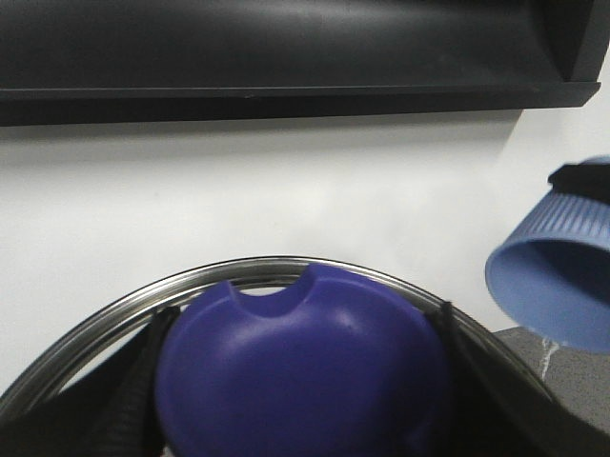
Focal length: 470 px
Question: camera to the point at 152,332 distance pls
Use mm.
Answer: 98 millimeters or so.

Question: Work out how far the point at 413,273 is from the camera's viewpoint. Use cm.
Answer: About 52.2 centimeters from the camera.

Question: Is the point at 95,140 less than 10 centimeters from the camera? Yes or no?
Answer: No.

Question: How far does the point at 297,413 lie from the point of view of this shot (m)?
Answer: About 0.093 meters from the camera.

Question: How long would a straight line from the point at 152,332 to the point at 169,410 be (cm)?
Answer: Roughly 1.7 centimeters in a straight line.

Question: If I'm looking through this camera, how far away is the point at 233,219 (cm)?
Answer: 41.7 centimeters.

